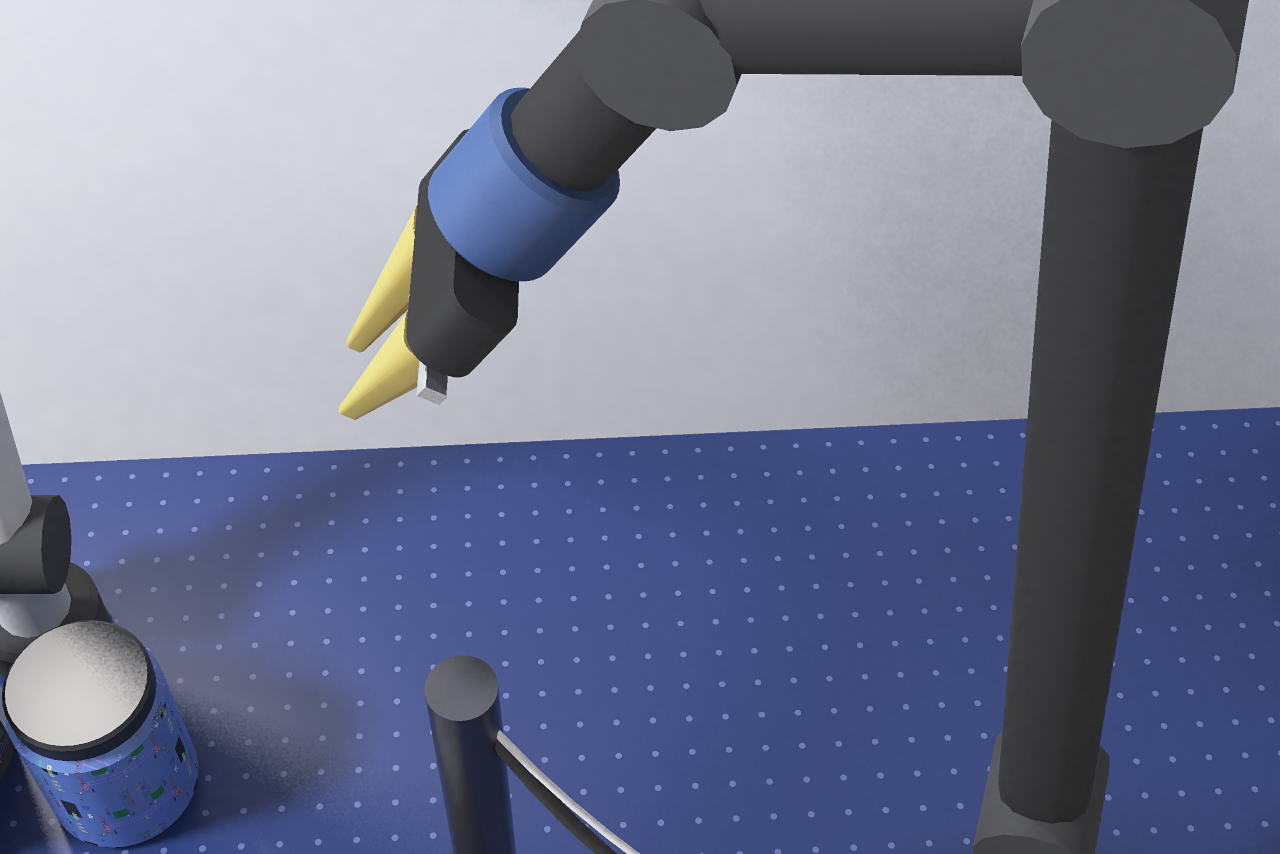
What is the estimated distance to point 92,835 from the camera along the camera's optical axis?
0.964 metres

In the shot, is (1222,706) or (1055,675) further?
(1222,706)

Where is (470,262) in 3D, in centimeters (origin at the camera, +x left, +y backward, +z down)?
(5.9, -63.0, -5.7)

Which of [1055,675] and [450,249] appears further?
[1055,675]

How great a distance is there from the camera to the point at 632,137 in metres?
0.595

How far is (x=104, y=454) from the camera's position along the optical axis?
164.2 centimetres

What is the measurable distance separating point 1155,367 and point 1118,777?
0.516 meters

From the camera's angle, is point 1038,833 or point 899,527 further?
point 899,527

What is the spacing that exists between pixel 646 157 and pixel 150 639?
54.7 cm

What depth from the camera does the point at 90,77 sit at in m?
1.281

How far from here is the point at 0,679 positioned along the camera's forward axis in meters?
1.041

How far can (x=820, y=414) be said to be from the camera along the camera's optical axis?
1.665m

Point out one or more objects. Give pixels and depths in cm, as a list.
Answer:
- jar (100, 733): 89.3 cm

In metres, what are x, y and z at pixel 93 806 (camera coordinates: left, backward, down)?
(0.282, -0.933, 0.196)

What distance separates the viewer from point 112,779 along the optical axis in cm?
91.6

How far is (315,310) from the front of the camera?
1500mm

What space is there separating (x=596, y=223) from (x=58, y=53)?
42.3 centimetres

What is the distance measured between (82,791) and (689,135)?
68.4 centimetres
